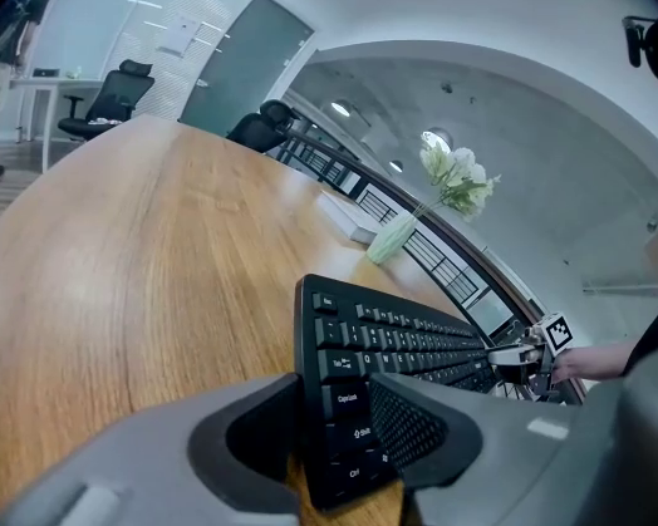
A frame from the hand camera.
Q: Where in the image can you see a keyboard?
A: (401, 340)
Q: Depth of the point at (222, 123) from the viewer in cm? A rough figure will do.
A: 199 cm.
